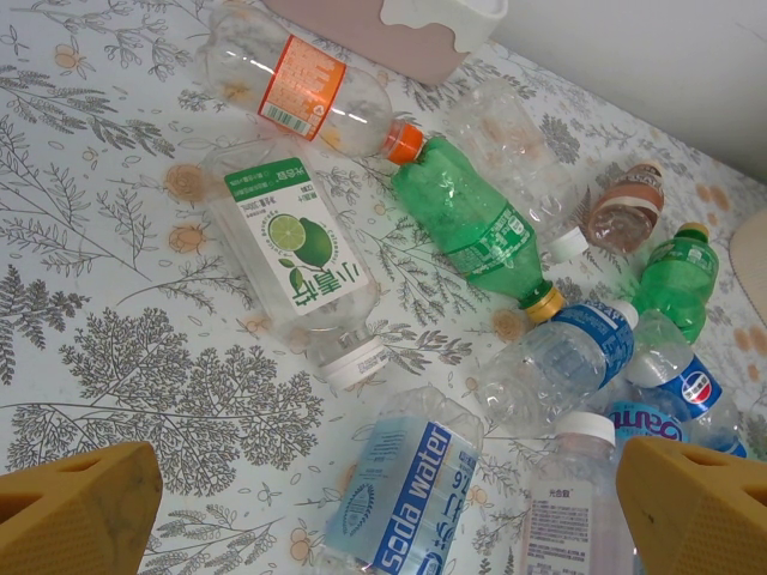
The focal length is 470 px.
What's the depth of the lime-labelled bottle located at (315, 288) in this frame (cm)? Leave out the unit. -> 27
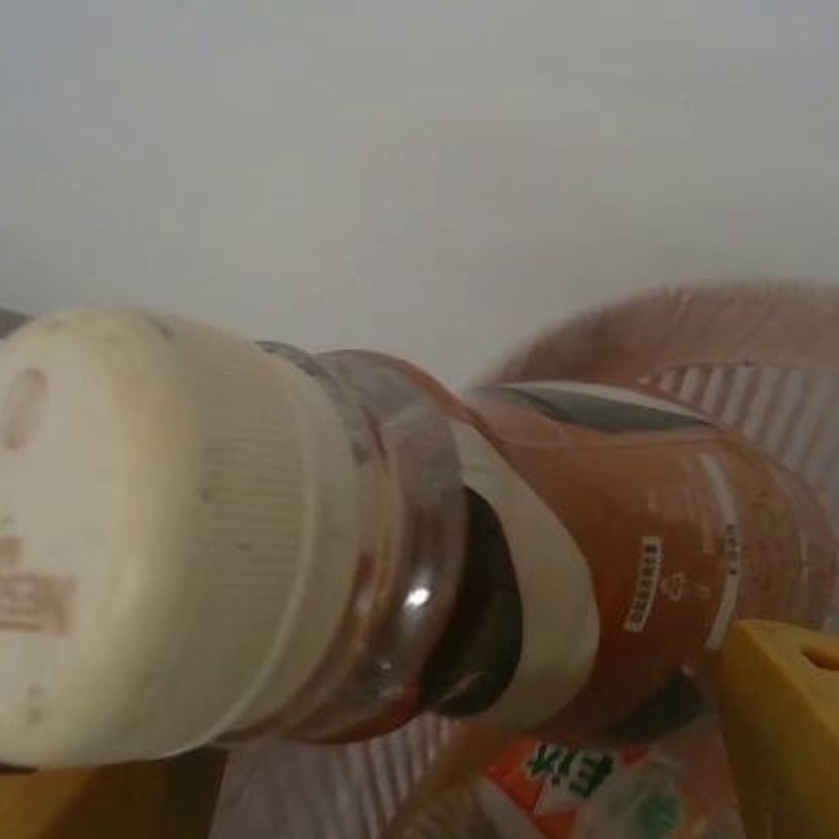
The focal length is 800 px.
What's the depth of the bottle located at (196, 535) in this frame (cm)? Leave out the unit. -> 5
